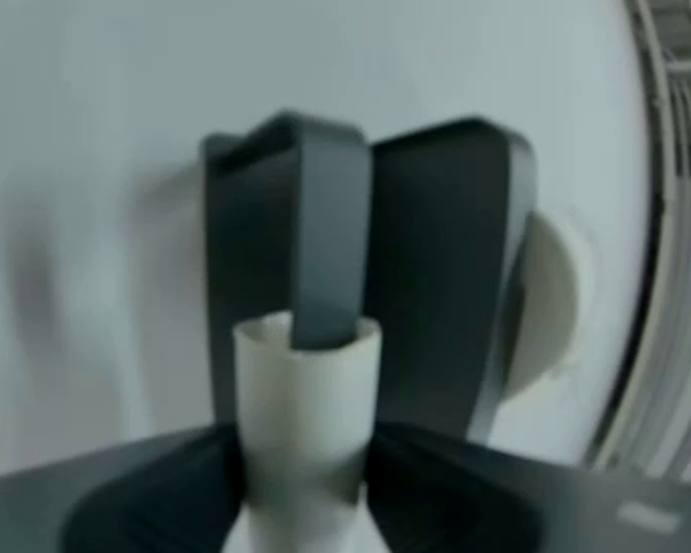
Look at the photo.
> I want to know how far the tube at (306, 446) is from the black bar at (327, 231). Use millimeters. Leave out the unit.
54
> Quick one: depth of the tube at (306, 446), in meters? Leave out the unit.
0.071
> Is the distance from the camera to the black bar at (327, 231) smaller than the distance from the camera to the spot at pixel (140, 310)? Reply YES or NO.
YES
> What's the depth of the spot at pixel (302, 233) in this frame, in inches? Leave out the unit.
2.7
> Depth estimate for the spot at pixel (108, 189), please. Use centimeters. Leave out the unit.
11.5
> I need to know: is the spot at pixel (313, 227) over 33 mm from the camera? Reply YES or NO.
YES
